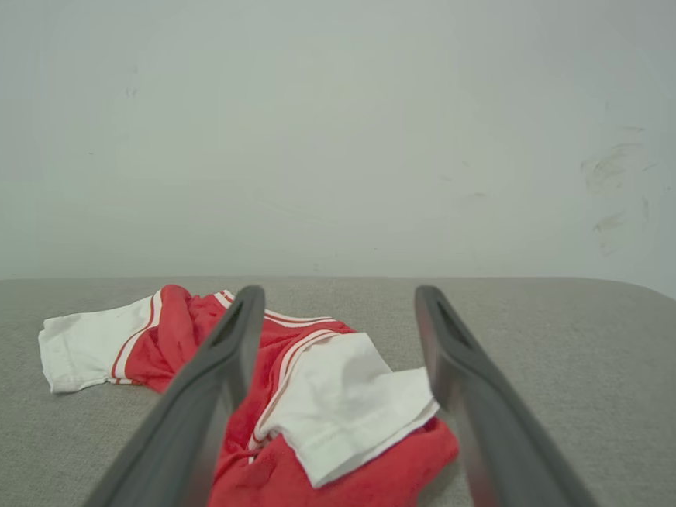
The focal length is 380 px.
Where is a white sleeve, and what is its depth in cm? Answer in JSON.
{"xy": [353, 405], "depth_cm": 21.7}
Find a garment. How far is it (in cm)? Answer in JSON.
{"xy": [339, 444], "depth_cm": 18.7}
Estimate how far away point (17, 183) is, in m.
0.680
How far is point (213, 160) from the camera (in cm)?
62.1
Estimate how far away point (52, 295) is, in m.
0.495
